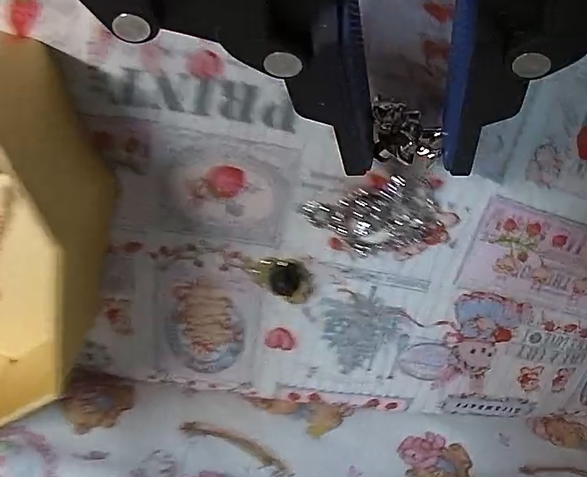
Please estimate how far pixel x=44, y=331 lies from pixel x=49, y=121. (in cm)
8.3cm
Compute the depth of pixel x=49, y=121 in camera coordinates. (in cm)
11.7cm
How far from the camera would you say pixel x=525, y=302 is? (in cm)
16.1cm
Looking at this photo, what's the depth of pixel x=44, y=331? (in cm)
16.4cm
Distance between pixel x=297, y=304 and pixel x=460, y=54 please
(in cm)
10.3cm
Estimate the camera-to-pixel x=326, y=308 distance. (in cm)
16.4cm
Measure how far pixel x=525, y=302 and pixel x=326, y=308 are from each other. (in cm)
7.1cm
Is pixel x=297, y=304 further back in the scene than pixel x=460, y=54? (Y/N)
Y
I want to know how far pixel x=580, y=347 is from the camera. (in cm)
17.0cm
